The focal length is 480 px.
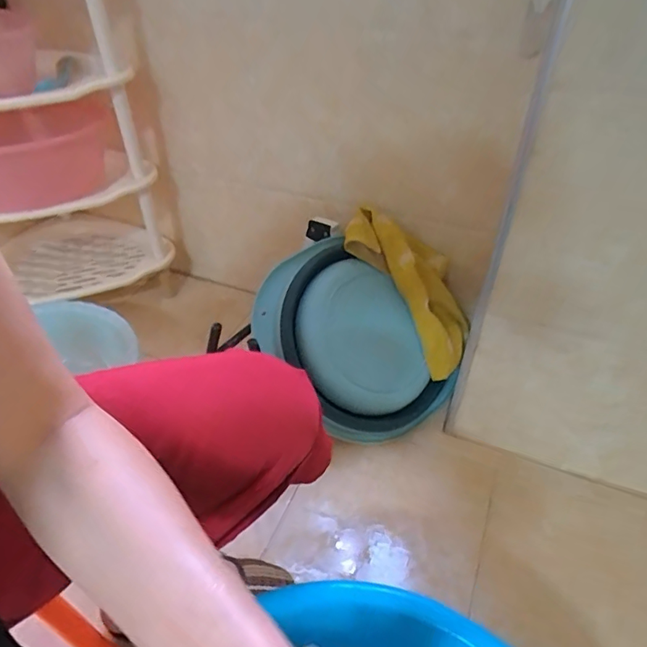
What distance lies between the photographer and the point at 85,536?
272 millimetres

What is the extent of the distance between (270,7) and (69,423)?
72.7 cm

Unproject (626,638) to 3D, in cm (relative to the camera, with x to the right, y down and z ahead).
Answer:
(39.3, 40.9, 62.7)

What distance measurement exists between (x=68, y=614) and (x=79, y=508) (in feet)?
1.322

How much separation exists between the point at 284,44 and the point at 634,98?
1.749ft

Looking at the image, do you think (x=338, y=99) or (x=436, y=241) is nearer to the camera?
(x=338, y=99)

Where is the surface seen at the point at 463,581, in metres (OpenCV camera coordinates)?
(0.197, 0.364, 0.680)

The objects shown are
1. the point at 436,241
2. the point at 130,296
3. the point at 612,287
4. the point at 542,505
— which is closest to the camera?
the point at 612,287

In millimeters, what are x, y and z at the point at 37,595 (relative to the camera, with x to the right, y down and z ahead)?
(-236, 224, 398)

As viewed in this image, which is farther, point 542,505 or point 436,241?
point 436,241

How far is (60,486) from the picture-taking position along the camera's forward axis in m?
0.283

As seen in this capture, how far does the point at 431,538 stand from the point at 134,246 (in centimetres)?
94.7

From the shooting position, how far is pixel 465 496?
775mm

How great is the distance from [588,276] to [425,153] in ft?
1.068

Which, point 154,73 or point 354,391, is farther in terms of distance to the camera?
point 154,73

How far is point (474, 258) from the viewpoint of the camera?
859mm

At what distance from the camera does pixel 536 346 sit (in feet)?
2.287

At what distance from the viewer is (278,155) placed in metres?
0.890

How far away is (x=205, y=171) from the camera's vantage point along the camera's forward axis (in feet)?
3.212

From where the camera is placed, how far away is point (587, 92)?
41.9 centimetres

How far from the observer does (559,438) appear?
78.0 cm

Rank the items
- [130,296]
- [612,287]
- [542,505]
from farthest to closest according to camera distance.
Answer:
[130,296] > [542,505] > [612,287]

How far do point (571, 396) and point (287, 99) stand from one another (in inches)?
26.24
